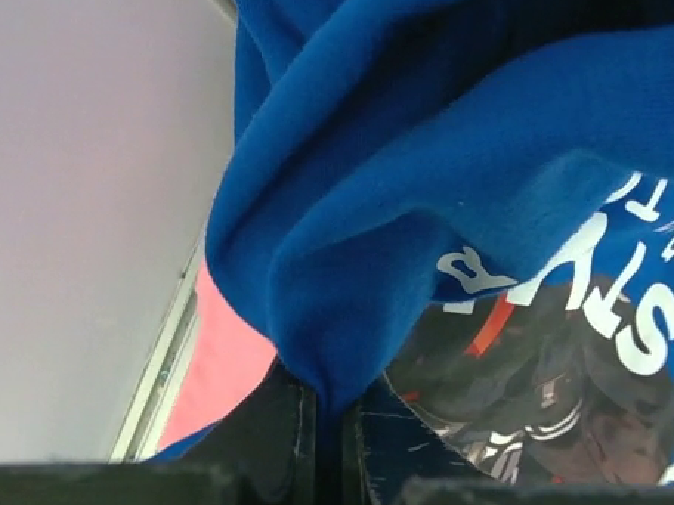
Input: From the camera, how far is the point at (213, 5) (m)? Answer in a sentence.
Output: From the lens, the point at (213, 5) is about 0.387 metres away.
Input: Need to know the nearer one: the point at (355, 473) or the point at (73, 358). Answer in a sentence.
Output: Of the point at (73, 358) and the point at (355, 473), the one nearer the lens is the point at (355, 473).
Input: If I'm looking through this camera, how far away is the point at (399, 285) (m)? Answer in a sentence.
Output: From the lens, the point at (399, 285) is about 0.116 metres away.
Input: Can you tell if the point at (104, 352) is more than 0.65 metres away from the camera? True or false?
Output: false
Input: So how far away from us is the point at (150, 334) in this picture (m)? Answer in a sentence.
Output: Looking through the camera, the point at (150, 334) is about 0.429 metres away.
Input: What's the spatial distance between the point at (399, 285) and the point at (355, 473) (m)? Answer in a sentence.
Output: The 3D distance between the point at (399, 285) and the point at (355, 473) comes to 0.048 metres.
Input: Does the point at (28, 104) lie beyond 0.5 metres of the camera? True or false?
Output: false
Input: What's the distance between the point at (28, 104) and the point at (213, 5) (m)? Answer in a sentence.
Output: The vector from the point at (28, 104) to the point at (213, 5) has a length of 0.138 metres.
